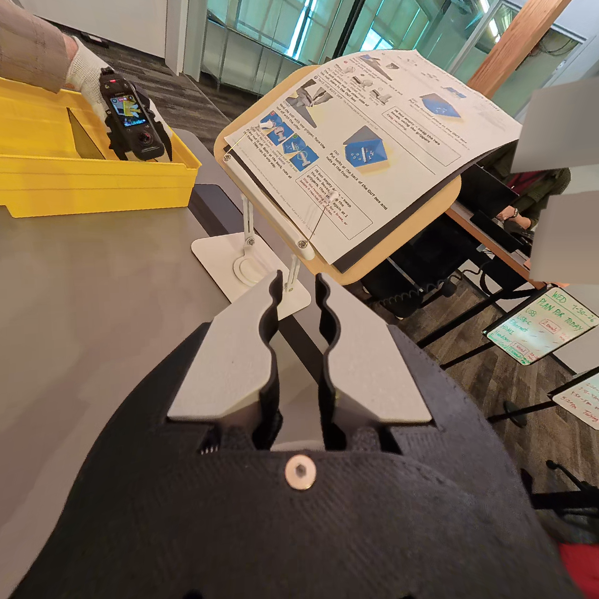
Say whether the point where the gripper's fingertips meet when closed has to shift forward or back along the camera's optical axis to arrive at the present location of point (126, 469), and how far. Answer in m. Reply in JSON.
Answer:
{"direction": "back", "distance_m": 0.099}

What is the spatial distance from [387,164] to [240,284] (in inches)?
12.09

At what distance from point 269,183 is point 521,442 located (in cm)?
308.9

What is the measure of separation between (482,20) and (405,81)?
3.81 m

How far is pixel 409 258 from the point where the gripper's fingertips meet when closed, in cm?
203.4

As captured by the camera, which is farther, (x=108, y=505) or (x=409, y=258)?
(x=409, y=258)

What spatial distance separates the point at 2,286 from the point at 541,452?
3.49m

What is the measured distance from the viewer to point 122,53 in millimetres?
3670

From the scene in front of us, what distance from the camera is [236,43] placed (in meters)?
4.41

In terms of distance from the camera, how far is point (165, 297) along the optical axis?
0.39 m

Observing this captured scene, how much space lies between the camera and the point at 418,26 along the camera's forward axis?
12.835 ft

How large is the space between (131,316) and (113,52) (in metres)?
5.34

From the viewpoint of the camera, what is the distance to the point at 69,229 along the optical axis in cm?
39.5

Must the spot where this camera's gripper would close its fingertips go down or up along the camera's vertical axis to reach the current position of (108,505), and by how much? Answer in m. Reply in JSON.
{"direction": "down", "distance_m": 0.054}

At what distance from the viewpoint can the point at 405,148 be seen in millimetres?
346

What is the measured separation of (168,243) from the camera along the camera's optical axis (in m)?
0.46

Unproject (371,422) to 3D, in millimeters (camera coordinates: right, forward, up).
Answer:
(18, 64, -31)

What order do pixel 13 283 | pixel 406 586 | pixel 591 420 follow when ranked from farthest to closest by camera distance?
pixel 591 420 > pixel 13 283 > pixel 406 586

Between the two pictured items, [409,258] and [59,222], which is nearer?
[59,222]

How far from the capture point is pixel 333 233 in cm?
33.8

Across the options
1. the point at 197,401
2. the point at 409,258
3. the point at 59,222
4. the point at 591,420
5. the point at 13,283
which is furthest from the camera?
the point at 409,258

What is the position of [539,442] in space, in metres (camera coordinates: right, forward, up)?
(2.232, 2.333, -1.325)

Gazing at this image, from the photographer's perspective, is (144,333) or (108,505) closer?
(108,505)

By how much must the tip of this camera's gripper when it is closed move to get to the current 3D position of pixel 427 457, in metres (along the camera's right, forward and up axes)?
(0.028, -0.097, -0.050)

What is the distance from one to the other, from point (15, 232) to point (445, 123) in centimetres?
63.0

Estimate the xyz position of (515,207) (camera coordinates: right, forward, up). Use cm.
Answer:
(136.3, 158.6, 58.2)

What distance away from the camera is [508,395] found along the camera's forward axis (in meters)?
2.58
